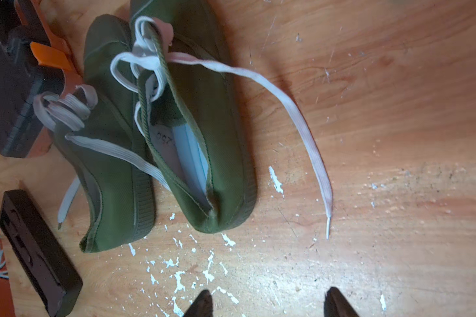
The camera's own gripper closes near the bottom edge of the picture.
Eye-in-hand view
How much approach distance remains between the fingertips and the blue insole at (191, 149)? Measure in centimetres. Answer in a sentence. The approach depth from the fingertips to the blue insole at (191, 149) is about 15.6 centimetres.
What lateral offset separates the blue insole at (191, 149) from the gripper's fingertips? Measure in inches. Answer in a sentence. Lining my fingers up with the blue insole at (191, 149) takes a sideways move of 3.4 inches to the left.
